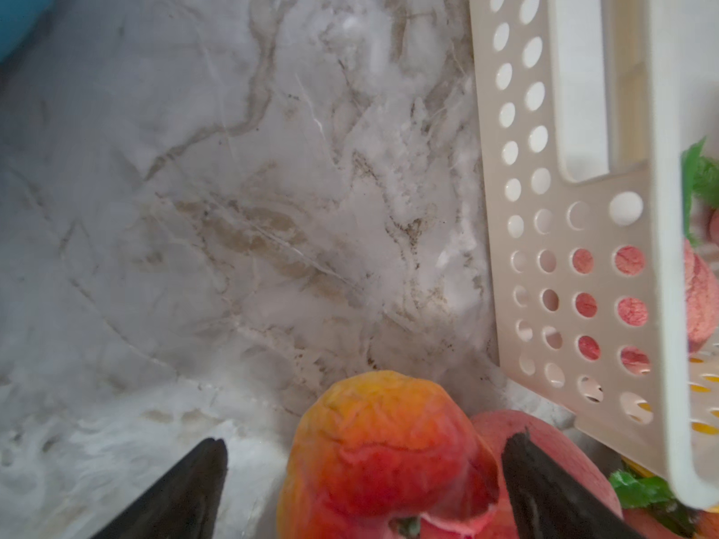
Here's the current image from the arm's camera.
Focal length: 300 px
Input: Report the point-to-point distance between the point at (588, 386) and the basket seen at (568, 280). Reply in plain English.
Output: Looks like 3.9 centimetres.
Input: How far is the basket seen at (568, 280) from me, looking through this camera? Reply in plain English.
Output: It's 10.9 centimetres away.
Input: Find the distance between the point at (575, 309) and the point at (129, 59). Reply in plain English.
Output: Around 17.9 centimetres.
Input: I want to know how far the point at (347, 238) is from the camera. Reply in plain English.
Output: Approximately 13.5 centimetres.
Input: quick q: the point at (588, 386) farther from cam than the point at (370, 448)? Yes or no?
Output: Yes.
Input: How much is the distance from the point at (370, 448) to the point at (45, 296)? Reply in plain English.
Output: My estimate is 11.7 centimetres.
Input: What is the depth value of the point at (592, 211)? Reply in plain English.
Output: The point at (592, 211) sits about 9.6 centimetres away.
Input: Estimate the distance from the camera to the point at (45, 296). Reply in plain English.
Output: Approximately 10.4 centimetres.
